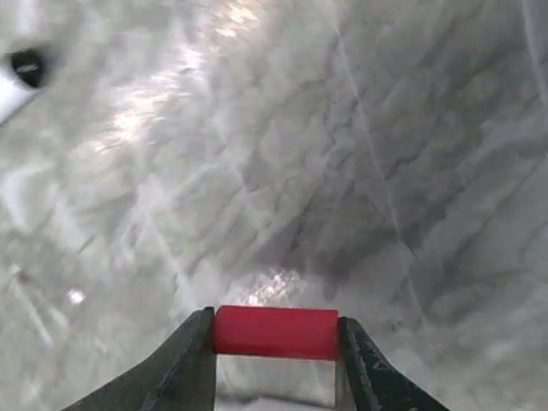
- closest between pixel [270, 106] and pixel [76, 271]: pixel [270, 106]
- more distant of pixel [307, 369] / pixel [506, 228]: pixel [307, 369]
- lens-to-pixel [343, 228] distance: 15.2 centimeters
